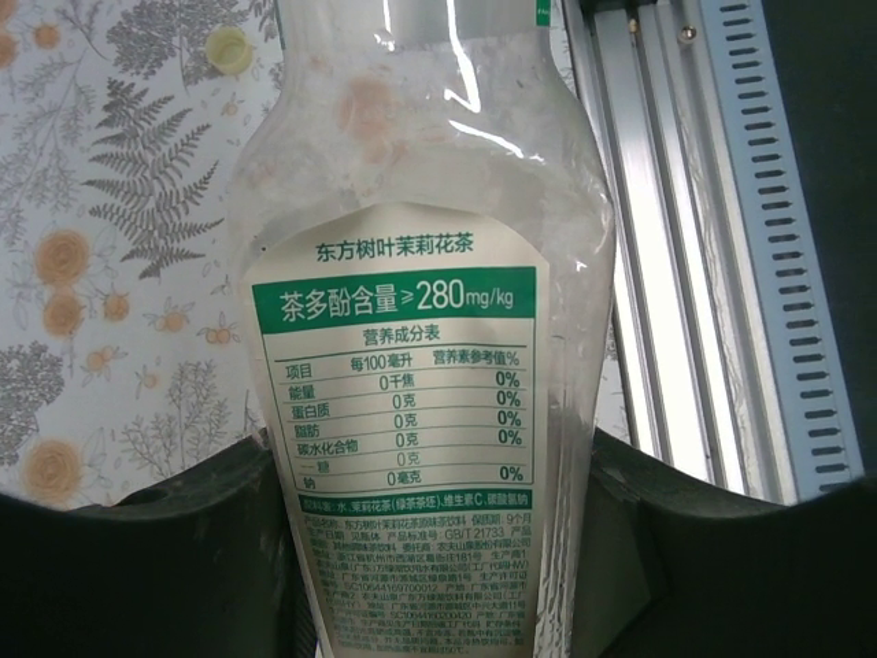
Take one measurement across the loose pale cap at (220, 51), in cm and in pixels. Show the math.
True size ≈ 3.6 cm
Edge pixels: (204, 51), (252, 51)
Size in the image = 252 - 204 = 48 px
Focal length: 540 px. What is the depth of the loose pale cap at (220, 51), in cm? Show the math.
Distance from the camera = focal length · true size / size in the image = 540 · 3.6 / 48 = 40.5 cm
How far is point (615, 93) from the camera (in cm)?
36.2
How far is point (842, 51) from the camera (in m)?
0.355
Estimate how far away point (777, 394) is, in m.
0.328
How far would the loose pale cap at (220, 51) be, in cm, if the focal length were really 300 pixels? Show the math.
Distance from the camera = focal length · true size / size in the image = 300 · 3.6 / 48 = 22.5 cm
